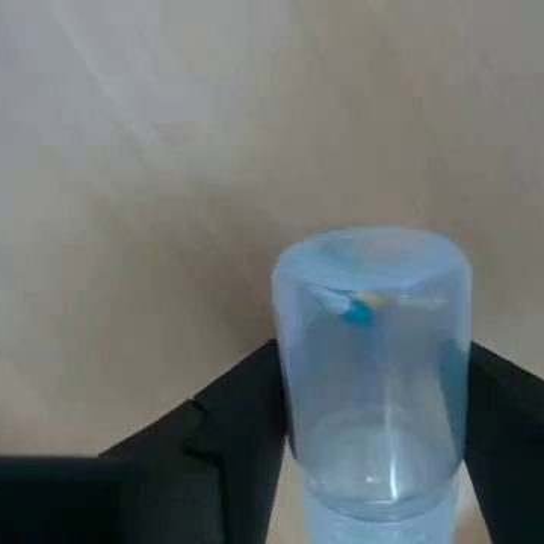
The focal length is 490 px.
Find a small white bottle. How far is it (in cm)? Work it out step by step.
Position in the image: (372, 284)
Edge pixels: (286, 385), (466, 385)
Apparent size = 466 - 286 = 180 px
Real size ≈ 3.3 cm
Distance = focal length · real size / apparent size = 490 · 3.3 / 180 = 9.0 cm
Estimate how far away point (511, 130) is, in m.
0.10
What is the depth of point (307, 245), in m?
0.10
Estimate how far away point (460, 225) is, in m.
0.10
